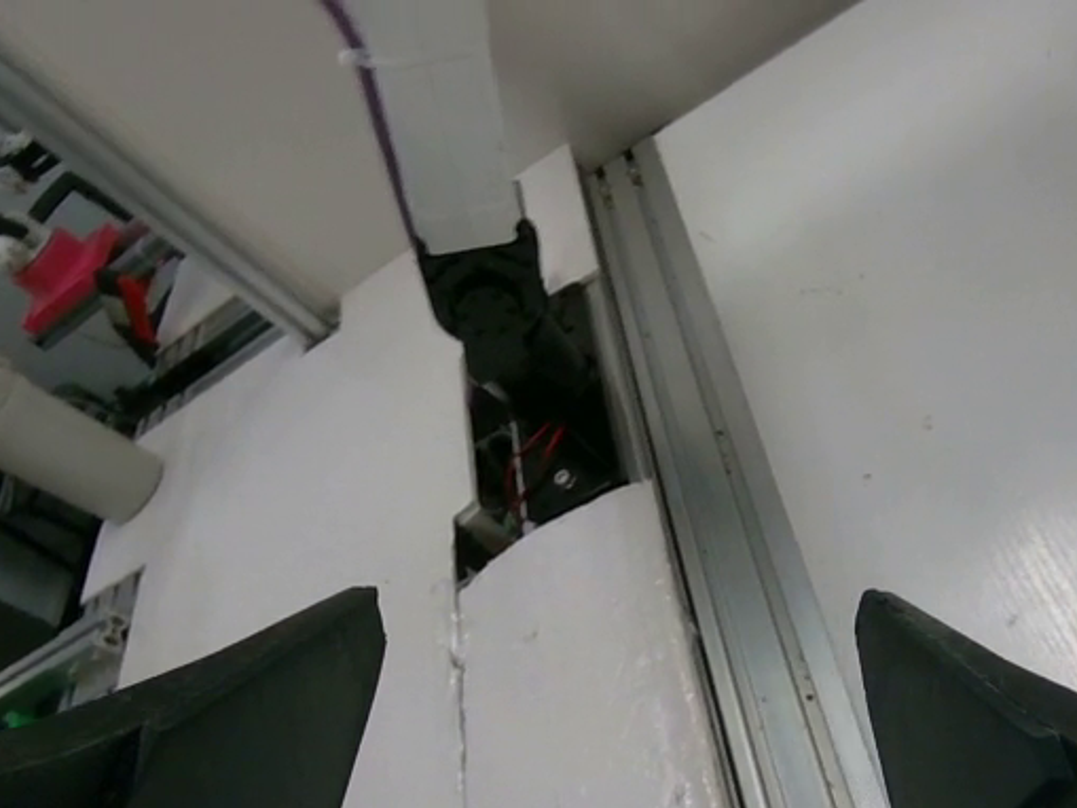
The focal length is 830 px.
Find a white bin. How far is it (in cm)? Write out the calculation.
Location: (11, 424)
Endpoints: (30, 482), (68, 404)
Apparent size = sqrt((68 - 30)^2 + (482 - 404)^2) = 87 px
Actual size: about 7.8 cm
Depth = focal length * actual size / apparent size = 830 * 7.8 / 87 = 74.4 cm
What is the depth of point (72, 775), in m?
0.070
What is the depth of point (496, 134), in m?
0.398
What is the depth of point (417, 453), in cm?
62.6
